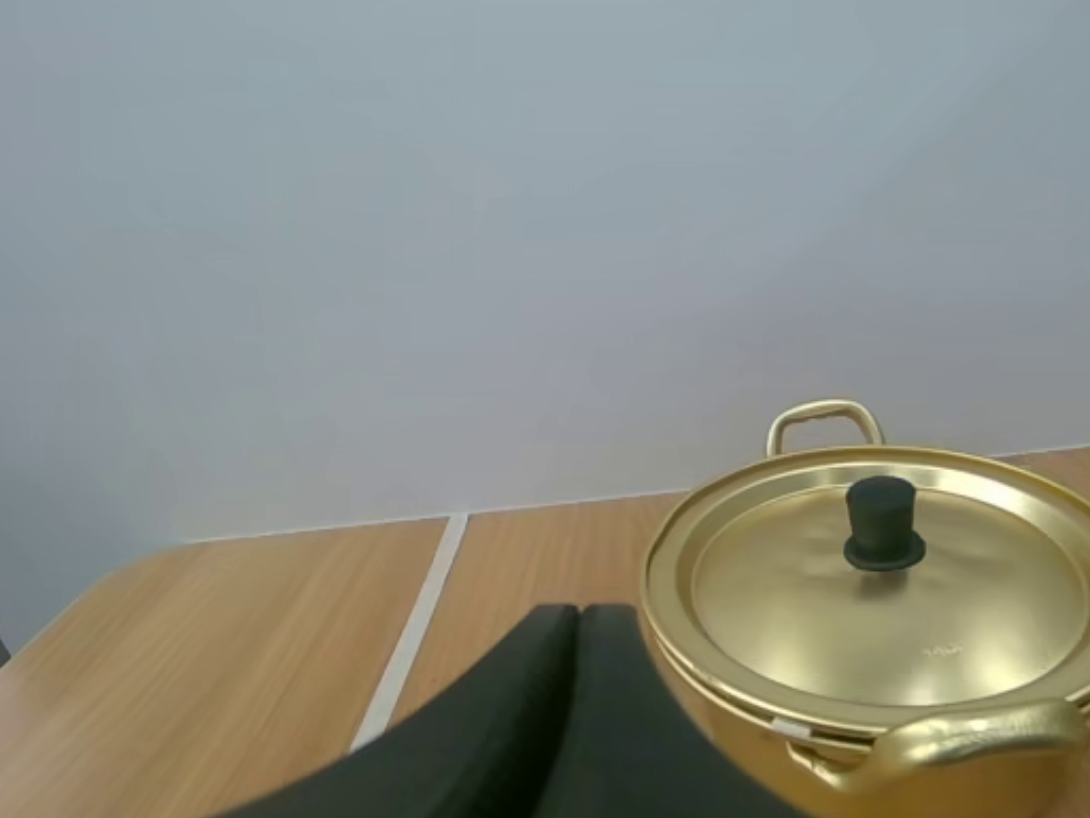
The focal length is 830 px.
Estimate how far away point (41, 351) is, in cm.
46.9
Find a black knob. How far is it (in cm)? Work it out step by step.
Pixel: (884, 527)
Edge pixels: (884, 476), (884, 570)
Span in the image = 570 − 476 = 94 px
Actual span ≈ 3.2 cm
Depth = focal length × actual span ÷ span in the image = 830 × 3.2 ÷ 94 = 28.3 cm
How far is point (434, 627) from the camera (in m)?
0.41
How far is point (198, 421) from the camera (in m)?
0.49
